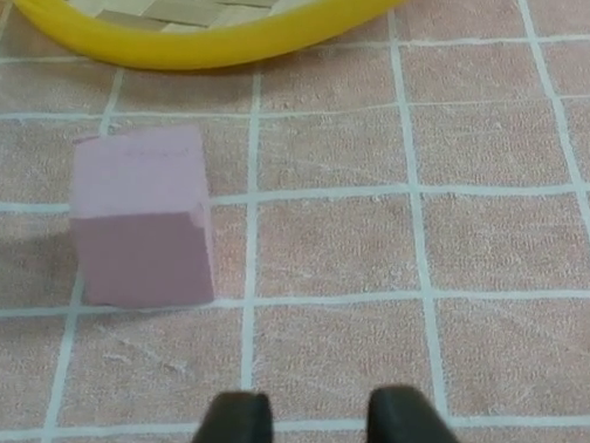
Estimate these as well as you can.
what is distance of the spot at pixel column 502, row 192 to the camera
Use centimeters. Digits only.
=> 31.1
Are the camera and the spot at pixel column 135, row 34 separated by more than 70 centimeters?
=> No.
the depth at the spot at pixel column 55, row 203? Use centimeters. Digits only.
=> 31.8
Need the farther of the spot at pixel column 451, row 199 and the spot at pixel column 103, row 50 from the camera.
=> spot at pixel column 103, row 50
Please tell me the depth of the spot at pixel column 560, row 305 as seen from the camera. Use centimeters. Digits only.
=> 28.0
Work out how far the spot at pixel column 70, row 24 is from the camera's viewpoint. Use centimeters. Digits only.
=> 36.8
